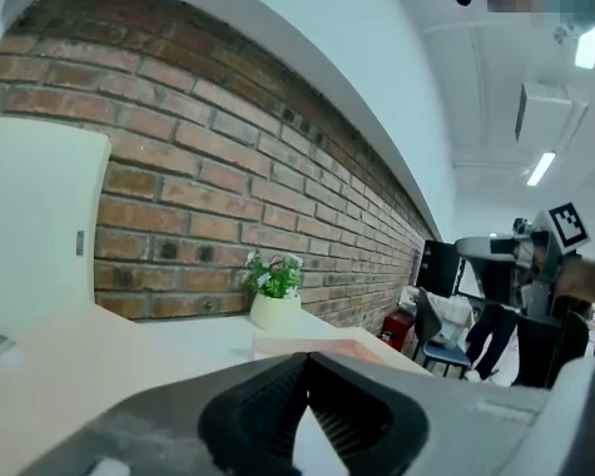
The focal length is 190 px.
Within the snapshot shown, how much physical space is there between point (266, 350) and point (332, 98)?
68.9cm

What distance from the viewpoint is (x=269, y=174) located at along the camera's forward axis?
486 millimetres

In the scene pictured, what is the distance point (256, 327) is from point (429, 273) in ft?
5.56

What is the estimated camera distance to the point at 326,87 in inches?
18.87

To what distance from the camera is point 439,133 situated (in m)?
1.39

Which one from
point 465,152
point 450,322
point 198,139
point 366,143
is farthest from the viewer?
point 465,152

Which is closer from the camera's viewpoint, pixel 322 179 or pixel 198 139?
pixel 198 139

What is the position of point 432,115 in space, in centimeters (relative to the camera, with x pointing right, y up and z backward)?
(104.9, 98.7, -117.6)

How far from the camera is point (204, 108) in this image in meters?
0.35

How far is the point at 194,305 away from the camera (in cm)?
38.1

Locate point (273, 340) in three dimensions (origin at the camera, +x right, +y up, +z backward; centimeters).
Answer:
(-3.9, -16.2, -27.4)

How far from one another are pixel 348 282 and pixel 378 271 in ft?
1.11

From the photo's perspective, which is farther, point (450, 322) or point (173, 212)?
point (450, 322)

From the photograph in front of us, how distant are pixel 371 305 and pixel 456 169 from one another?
3.60 meters

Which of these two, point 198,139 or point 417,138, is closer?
point 198,139

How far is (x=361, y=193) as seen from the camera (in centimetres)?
81.4

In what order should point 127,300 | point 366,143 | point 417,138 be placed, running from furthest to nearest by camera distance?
1. point 417,138
2. point 366,143
3. point 127,300

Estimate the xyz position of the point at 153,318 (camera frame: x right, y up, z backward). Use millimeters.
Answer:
(-301, -162, -318)

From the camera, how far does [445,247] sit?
1.45m

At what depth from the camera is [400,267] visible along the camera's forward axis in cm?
136.6

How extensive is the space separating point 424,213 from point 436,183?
301 mm

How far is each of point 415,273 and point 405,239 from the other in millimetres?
730

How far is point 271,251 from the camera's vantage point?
0.52 meters
